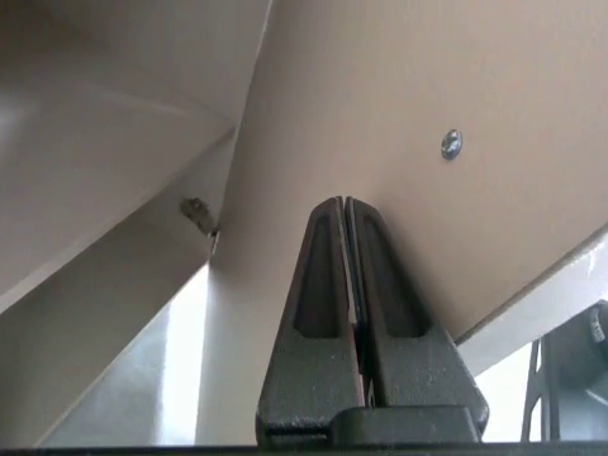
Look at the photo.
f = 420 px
What depth does the camera see the spot at (589, 431) at? Tell me briefly. -> 34.1 centimetres from the camera.
How far off is the spot at (88, 428) from whoever took this picture? Tell me briefly. -> Somewhere near 57.5 centimetres.
depth from camera for the spot at (595, 407)
Tell me briefly. -> Approximately 35.8 centimetres.
depth check: the spot at (214, 210) beyond the spot at (105, 34)? -> yes
camera to the spot at (139, 50) distance pls
Tell me briefly. -> Approximately 46.3 centimetres.
Check whether the distance from the camera to the spot at (24, 84) is below 20 centimetres. -> no
